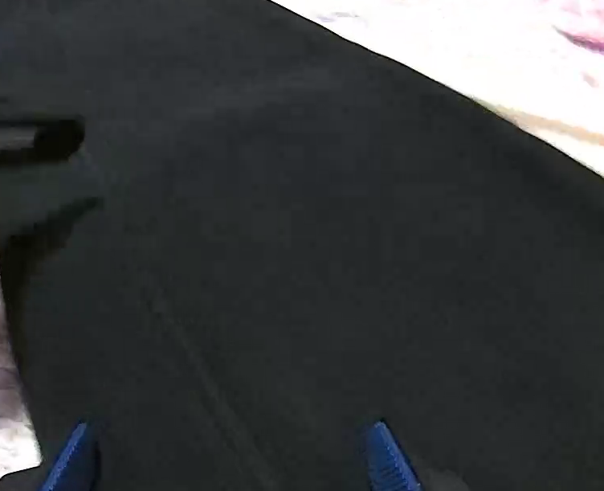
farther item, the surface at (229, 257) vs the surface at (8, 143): surface at (229, 257)
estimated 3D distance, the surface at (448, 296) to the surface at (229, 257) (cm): 7.8
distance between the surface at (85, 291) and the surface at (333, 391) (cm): 8.8
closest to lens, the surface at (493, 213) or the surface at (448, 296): surface at (448, 296)
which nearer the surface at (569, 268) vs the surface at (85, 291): surface at (85, 291)
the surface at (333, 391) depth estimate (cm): 14.1
